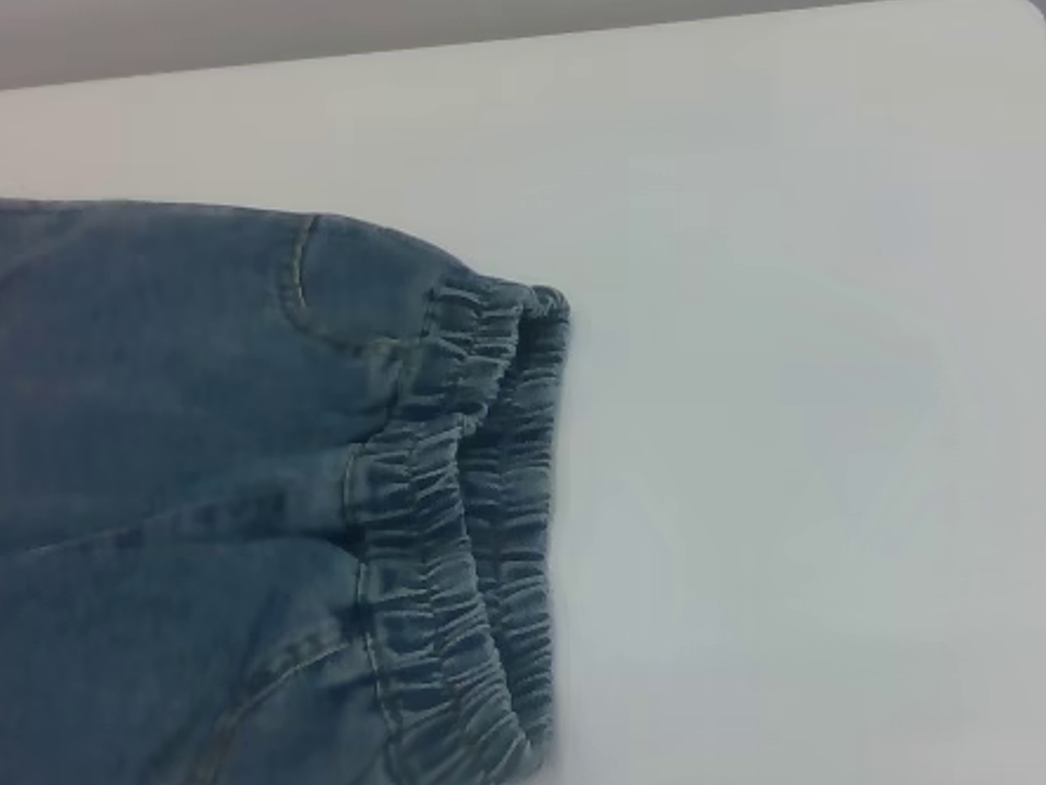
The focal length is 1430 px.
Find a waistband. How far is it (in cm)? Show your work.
Position in the image: (467, 566)
Edge pixels: (361, 541), (544, 549)
Apparent size = sqrt((544 - 361)^2 + (549 - 541)^2) = 183 px
Physical size ≈ 6.5 cm
Distance from the camera = focal length * physical size / apparent size = 1430 * 6.5 / 183 = 50.8 cm
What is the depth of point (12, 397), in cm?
56.3
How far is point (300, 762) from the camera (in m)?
0.46
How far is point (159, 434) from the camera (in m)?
0.54
